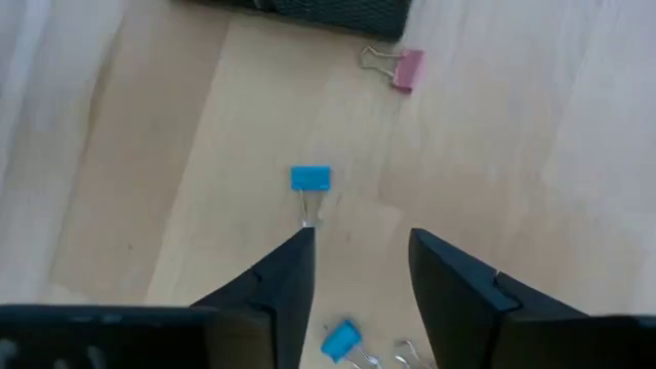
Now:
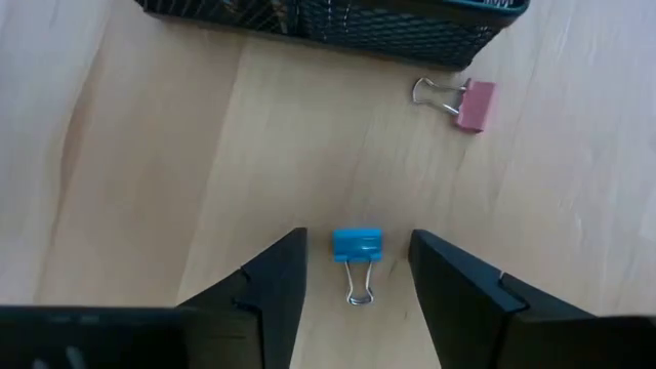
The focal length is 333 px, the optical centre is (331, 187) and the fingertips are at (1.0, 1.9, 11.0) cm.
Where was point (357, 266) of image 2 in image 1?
[311, 195]
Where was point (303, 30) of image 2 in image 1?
[274, 5]
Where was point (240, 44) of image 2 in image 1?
[227, 18]
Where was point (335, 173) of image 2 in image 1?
[297, 123]
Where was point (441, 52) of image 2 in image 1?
[382, 25]
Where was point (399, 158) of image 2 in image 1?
[347, 113]
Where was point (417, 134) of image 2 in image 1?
[363, 93]
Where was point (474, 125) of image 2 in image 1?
[406, 85]
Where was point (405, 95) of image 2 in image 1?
[353, 62]
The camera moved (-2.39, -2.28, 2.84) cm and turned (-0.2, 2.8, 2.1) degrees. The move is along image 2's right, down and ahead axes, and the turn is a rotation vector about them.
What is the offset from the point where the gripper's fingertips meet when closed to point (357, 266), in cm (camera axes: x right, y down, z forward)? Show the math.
Same point in image 1: (311, 195)
Lens distortion: small
Without the rotation = (311, 195) rotated by (0.2, -2.8, -2.1) degrees = (295, 195)
Disparity in y = 195 - 266 = -71 px
Pixels from centre = 195 - 187 = 8 px
Depth = (focal length * move down - pixels from centre * move ahead) / disparity = (333 * (-2.28) - 8 * 2.84) / (-71) = (-759.24 - 22.72) / (-71) = -781.96 / (-71) = 11.0 cm
Right of the camera = (x - centre x) * depth / focal length = (357 - 331) * 11.0 / 333 = 0.9 cm
Down from the camera = (y - centre y) * depth / focal length = (266 - 187) * 11.0 / 333 = 2.6 cm
From the fingertips = (right, down, depth) - fingertips = (0.9, 2.6, 11.0) - (1.0, 1.9, 11.0) = (-0.1, 0.7, 0.0) cm
Would closing now pinch that exact spot? yes
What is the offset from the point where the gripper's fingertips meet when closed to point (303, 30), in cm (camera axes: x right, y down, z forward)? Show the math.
Same point in image 1: (274, 5)
Lens distortion: small
Without the rotation = (274, 5) rotated by (0.2, -2.8, -2.1) degrees = (250, 4)
Disparity in x = 250 - 303 = -53 px
Pixels from centre = 250 - 331 = -81 px
Depth = (focal length * move right - pixels from centre * move ahead) / disparity = (333 * (-2.39) - (-81) * 2.84) / (-53) = (-795.87 - (-230.04)) / (-53) = -565.83 / (-53) = 10.7 cm
Right of the camera = (x - centre x) * depth / focal length = (303 - 331) * 10.7 / 333 = -0.9 cm
Down from the camera = (y - centre y) * depth / focal length = (30 - 187) * 10.7 / 333 = -5.0 cm
From the fingertips = (right, down, depth) - fingertips = (-0.9, -5.0, 10.7) - (1.0, 1.9, 11.0) = (-1.9, -6.9, -0.3) cm
Would closing now pinch that exact spot? no
